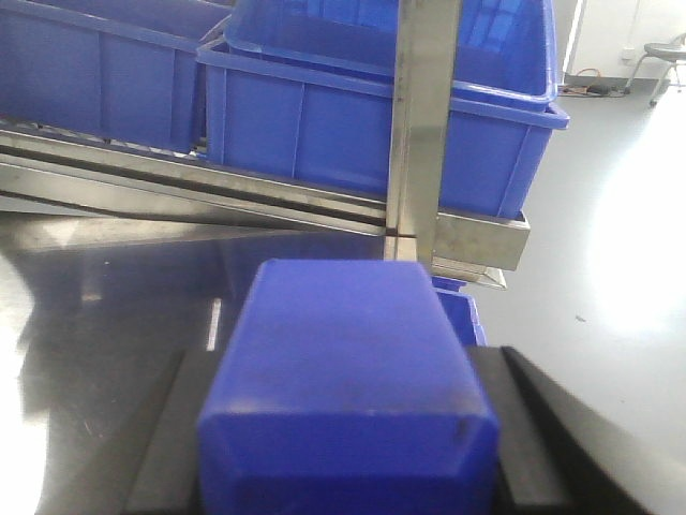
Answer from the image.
farther from camera: the surface at (359, 232) or the surface at (452, 453)?
a: the surface at (452, 453)
b: the surface at (359, 232)
Answer: b
farther from camera: the surface at (547, 322) or the surface at (232, 145)?
a: the surface at (232, 145)
b: the surface at (547, 322)
Answer: b
farther from camera: the surface at (189, 421) or the surface at (358, 233)?
a: the surface at (358, 233)
b: the surface at (189, 421)
Answer: a
From this vantage point, how far off is the surface at (288, 340)?
a: 4 inches
b: 5 inches
c: 2 inches
Answer: a
how far apart the surface at (189, 421) and the surface at (358, 233)
a: 24 inches
b: 49 inches
Answer: a
